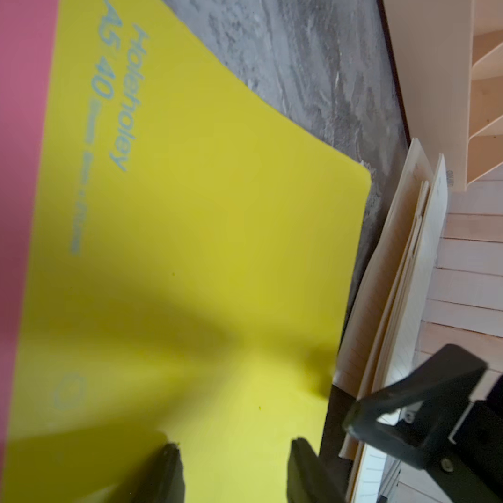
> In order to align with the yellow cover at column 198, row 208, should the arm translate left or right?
The lateral correction needed for the yellow cover is to the left.
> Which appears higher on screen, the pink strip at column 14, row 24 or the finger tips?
In the frame, the pink strip at column 14, row 24 appears higher than the finger tips.
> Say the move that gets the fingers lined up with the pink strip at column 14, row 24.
Pointing the fingers straight at the pink strip calls for a shift of 1.5 inches left and 3.9 inches up.
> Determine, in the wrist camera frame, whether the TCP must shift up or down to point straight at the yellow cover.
In my own camera frame, to point at the yellow cover I have to go up.
